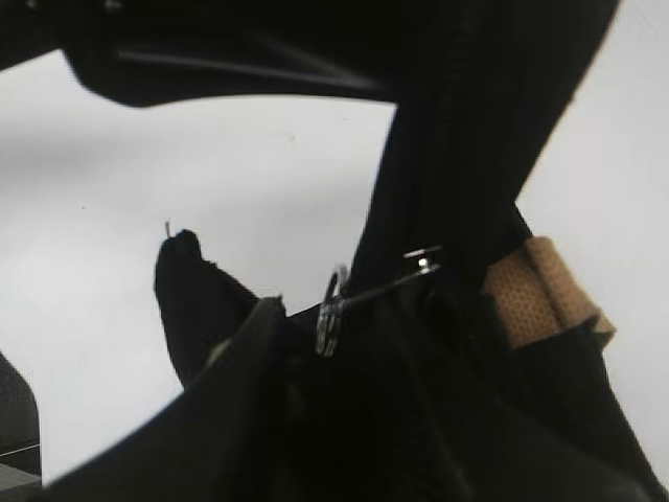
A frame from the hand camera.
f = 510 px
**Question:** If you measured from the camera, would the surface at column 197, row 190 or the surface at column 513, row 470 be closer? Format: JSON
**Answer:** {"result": "surface at column 513, row 470"}

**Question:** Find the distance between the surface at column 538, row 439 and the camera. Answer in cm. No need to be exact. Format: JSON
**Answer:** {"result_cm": 7}

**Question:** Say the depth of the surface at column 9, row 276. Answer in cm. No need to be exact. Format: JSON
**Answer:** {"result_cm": 32}

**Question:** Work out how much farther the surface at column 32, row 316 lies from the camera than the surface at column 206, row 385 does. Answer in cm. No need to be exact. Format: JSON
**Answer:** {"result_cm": 24}

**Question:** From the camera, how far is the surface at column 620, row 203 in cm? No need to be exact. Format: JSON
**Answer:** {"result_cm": 37}

